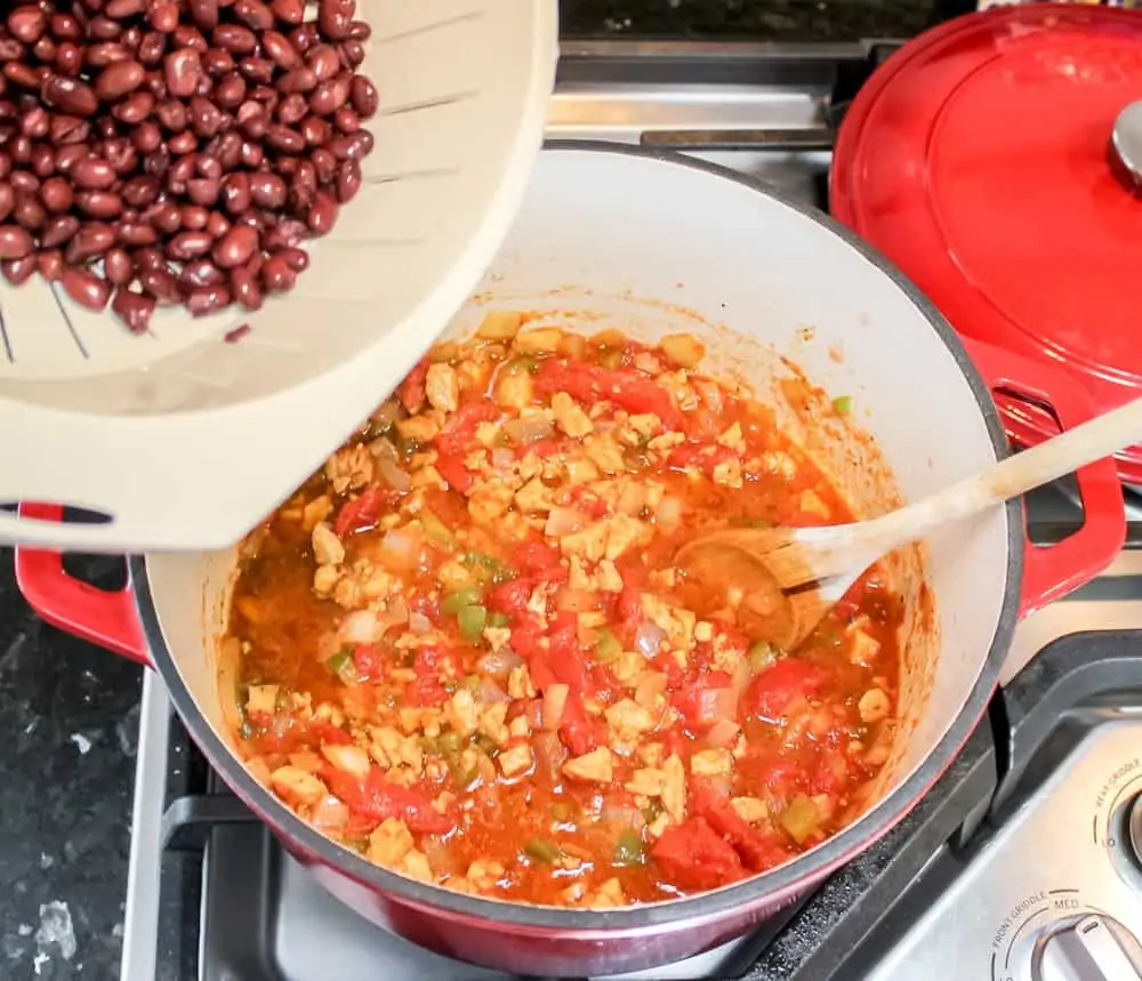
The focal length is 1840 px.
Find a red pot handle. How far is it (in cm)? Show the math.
Position in the image: (1091, 477)
Edges: (1029, 359), (1086, 580)
Apparent size = √((1086 - 1029)² + (580 - 359)²) = 228 px
True size ≈ 7.1 cm
Distance from the camera = focal length · true size / apparent size = 1840 · 7.1 / 228 = 57.3 cm
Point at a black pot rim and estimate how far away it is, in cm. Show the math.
Position in the image: (672, 908)
Edges: (336, 867), (1007, 449)
Apparent size = √((1007 - 336)² + (867 - 449)²) = 791 px
True size ≈ 21.6 cm
Distance from the camera = focal length · true size / apparent size = 1840 · 21.6 / 791 = 50.2 cm
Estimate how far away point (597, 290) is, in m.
0.714
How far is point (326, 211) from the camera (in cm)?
54.5
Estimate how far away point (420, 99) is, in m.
0.553
